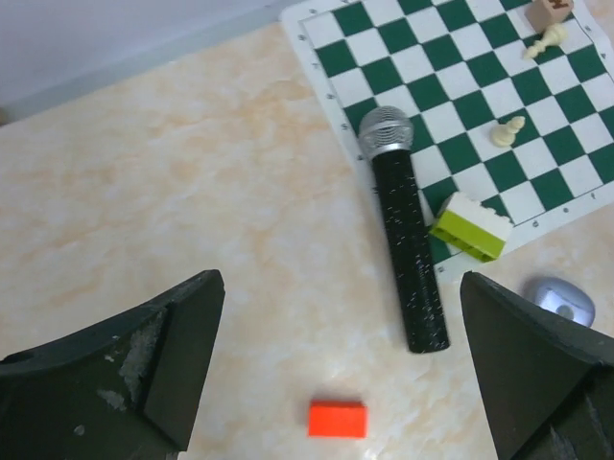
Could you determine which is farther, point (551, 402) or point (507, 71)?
point (507, 71)

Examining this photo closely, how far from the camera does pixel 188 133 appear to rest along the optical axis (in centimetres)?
43.1

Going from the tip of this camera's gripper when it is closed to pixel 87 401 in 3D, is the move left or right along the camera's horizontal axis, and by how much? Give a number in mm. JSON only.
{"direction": "left", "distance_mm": 49}

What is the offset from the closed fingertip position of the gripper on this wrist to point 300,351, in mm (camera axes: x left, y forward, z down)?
(17, 239, 94)

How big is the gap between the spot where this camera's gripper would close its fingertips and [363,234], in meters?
0.263

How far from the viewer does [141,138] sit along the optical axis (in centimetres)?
43.0

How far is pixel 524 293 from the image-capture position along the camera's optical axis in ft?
1.293

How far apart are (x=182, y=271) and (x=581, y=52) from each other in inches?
19.36

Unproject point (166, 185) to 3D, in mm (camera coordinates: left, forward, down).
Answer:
(138, 421, -44)

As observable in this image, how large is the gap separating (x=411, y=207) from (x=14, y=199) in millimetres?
380

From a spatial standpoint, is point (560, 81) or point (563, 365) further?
point (560, 81)

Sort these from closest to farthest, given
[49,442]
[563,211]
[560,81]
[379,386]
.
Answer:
[49,442]
[379,386]
[563,211]
[560,81]

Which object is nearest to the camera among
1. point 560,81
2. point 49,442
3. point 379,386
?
point 49,442

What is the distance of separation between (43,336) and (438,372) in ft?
1.203

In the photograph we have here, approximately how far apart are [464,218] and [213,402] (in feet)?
0.934

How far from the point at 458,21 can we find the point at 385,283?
30.5 centimetres

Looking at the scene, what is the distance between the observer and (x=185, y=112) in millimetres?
436

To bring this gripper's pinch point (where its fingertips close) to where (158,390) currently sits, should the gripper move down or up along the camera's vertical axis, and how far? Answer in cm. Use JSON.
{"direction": "down", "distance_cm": 1.9}

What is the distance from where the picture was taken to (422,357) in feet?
1.262

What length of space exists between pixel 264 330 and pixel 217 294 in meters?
0.256

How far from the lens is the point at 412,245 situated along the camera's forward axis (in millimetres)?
368

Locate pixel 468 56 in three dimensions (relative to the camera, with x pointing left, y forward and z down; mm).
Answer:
(-178, 442, -192)

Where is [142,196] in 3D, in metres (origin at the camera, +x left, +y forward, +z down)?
(0.161, 0.419, -0.032)

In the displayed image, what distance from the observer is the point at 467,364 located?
0.383m

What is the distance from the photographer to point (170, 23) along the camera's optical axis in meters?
0.440

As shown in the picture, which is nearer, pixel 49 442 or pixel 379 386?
pixel 49 442

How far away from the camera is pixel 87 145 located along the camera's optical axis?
0.430 m
